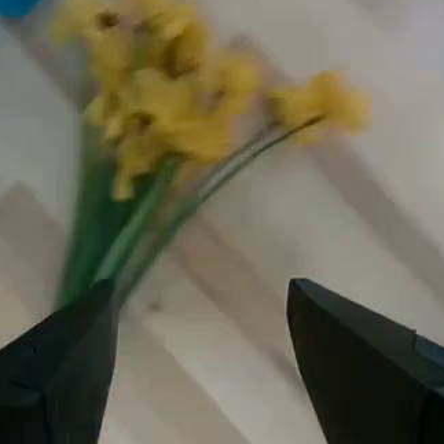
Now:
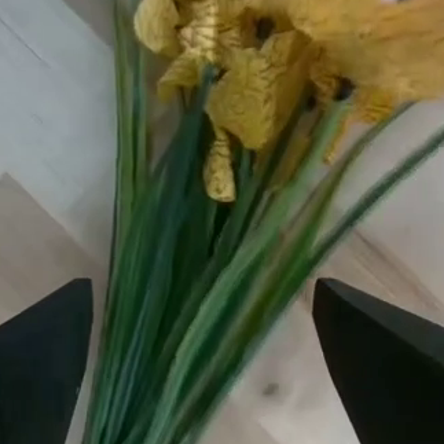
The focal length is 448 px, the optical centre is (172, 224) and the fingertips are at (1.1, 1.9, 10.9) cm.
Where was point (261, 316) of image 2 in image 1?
[148, 262]
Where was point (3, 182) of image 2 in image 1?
[18, 185]
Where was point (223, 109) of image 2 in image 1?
[125, 156]
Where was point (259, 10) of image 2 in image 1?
[146, 112]
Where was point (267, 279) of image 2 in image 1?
[151, 239]
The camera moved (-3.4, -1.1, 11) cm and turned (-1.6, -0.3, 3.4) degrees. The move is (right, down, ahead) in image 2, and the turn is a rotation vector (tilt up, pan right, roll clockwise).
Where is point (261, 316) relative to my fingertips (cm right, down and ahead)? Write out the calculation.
In image 1: (148, 262)
Lens distortion: small
Corrected for the turn = (148, 262) rotated by (1.6, 0.3, -3.4) degrees = (152, 251)
Parallax in x = 152 − 261 = -109 px
Pixels from centre = 152 − 172 = -20 px
Depth = (focal length × move right − pixels from centre × move ahead) / parallax = (448 × (-3.4) − (-20) × 11) / (-109) = (-1523.2 − (-220)) / (-109) = -1303.2 / (-109) = 12.0 cm
Right of the camera = (x − centre x) × depth / focal length = (261 − 172) × 12.0 / 448 = 2.4 cm
Down from the camera = (y − centre y) × depth / focal length = (316 − 224) × 12.0 / 448 = 2.5 cm
Offset = (right, down, depth) − fingertips = (2.4, 2.5, 12.0) − (1.1, 1.9, 10.9) = (1.3, 0.6, 1.1) cm
Between the fingers? maybe
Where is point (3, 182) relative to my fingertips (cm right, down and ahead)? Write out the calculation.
In image 1: (18, 185)
Lens distortion: small, but the parallax is too slight for a reliable depth
Depth ≈ 12.6 cm
Right of the camera = (x − centre x) × depth / focal length = (3 − 172) × 12.6 / 448 = -4.8 cm
Down from the camera = (y − centre y) × depth / focal length = (182 − 224) × 12.6 / 448 = -1.2 cm
Offset = (right, down, depth) − fingertips = (-4.8, -1.2, 12.6) − (1.1, 1.9, 10.9) = (-5.9, -3.1, 1.7) cm
Between the fingers? no
